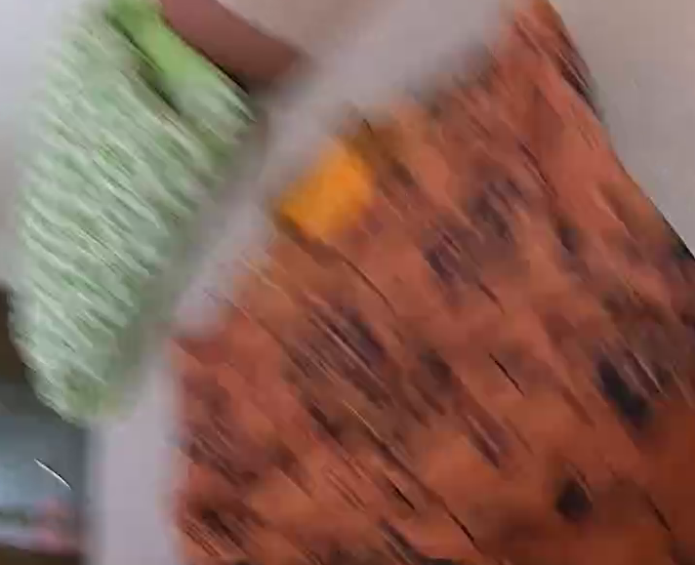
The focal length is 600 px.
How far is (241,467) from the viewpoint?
0.408 m

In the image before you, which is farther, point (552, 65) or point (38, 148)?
point (38, 148)

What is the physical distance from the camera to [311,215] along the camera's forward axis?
0.464 m

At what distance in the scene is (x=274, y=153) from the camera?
627mm

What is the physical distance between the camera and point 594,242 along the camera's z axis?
9.94 inches

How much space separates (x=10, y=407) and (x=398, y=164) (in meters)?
1.103

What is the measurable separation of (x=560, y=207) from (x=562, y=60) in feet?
0.260

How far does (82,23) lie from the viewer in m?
0.723

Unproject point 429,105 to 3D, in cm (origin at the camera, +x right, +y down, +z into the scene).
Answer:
(5.6, -12.4, 40.3)

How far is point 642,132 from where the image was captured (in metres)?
0.269

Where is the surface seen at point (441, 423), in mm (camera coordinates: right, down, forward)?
(48, 71, 295)

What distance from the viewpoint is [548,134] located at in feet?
0.929

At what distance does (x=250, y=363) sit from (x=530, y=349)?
0.799ft

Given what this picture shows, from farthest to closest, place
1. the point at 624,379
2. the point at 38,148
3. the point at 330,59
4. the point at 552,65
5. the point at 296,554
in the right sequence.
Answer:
1. the point at 38,148
2. the point at 330,59
3. the point at 296,554
4. the point at 552,65
5. the point at 624,379

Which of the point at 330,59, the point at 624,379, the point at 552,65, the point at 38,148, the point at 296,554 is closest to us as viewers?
the point at 624,379

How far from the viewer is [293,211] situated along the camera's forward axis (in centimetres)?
48.4

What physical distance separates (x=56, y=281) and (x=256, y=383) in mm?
403

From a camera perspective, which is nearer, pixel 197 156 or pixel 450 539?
pixel 450 539

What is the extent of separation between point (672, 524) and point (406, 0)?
49.3cm

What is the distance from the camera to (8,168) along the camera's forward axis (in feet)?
3.599

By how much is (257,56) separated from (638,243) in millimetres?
527

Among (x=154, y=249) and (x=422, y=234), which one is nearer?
(x=422, y=234)

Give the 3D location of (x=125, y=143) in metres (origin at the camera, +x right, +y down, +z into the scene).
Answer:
(-0.235, -0.158, 0.607)
